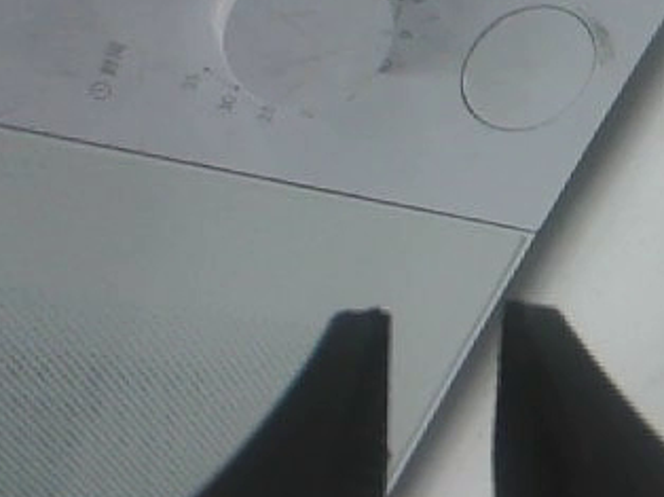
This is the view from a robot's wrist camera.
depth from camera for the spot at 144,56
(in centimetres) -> about 22.8 cm
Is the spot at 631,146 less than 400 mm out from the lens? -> yep
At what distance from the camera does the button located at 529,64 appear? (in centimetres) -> about 25.1 cm
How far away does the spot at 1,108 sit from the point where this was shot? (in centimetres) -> about 22.9 cm
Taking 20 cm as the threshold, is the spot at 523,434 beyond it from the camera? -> nope
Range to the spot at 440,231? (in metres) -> about 0.279 m
